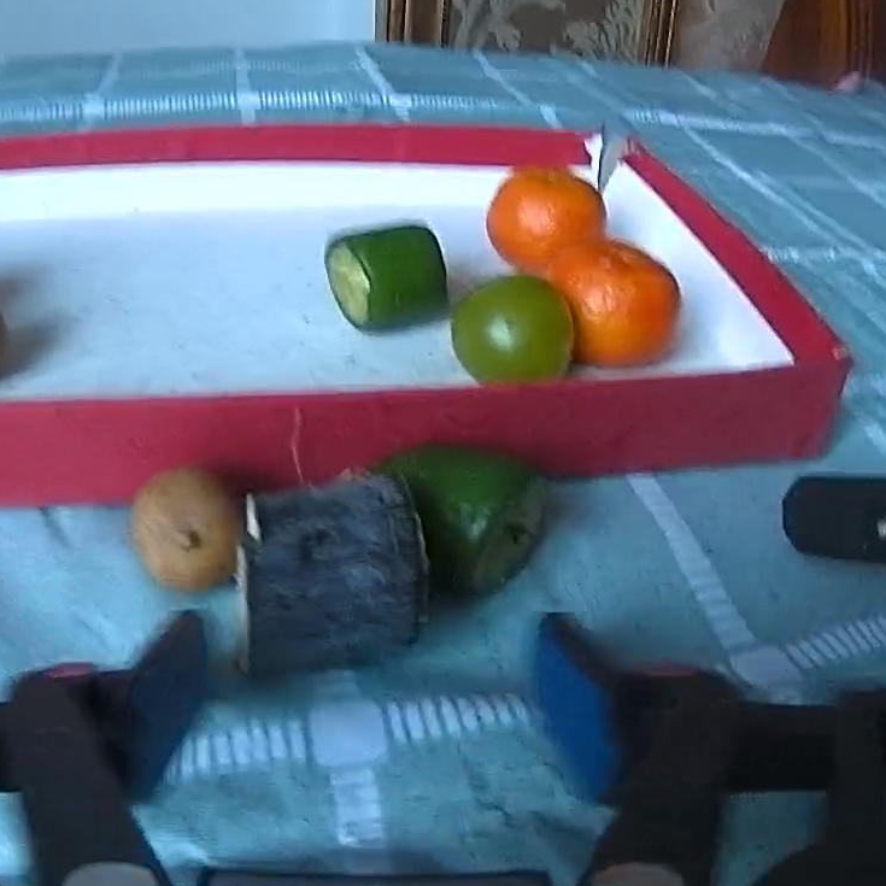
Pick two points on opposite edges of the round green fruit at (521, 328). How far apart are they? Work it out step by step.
Actual size ≈ 3.4 cm
Opposite edges: (451, 339), (572, 321)
Size in pixels = sqrt((572 - 451)^2 + (339 - 321)^2) = 122 px
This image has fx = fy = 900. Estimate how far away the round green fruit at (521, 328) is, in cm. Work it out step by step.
Distance from the camera = focal length * actual size / size in pixels = 900 * 3.4 / 122 = 25.1 cm
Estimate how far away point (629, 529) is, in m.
0.214
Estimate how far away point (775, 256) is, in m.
0.371
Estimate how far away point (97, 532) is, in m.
0.201
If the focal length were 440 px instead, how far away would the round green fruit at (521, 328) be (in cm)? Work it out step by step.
Distance from the camera = focal length * actual size / size in pixels = 440 * 3.4 / 122 = 12.3 cm
